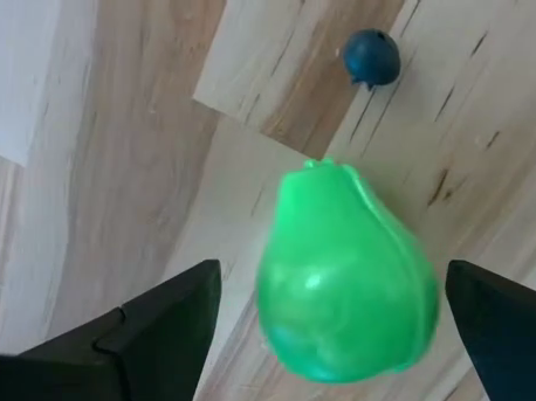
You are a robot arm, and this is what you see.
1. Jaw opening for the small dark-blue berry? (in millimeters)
Around 14 mm, I'd say.
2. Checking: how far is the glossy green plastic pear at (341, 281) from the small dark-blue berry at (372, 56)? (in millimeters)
That's roughly 58 mm.
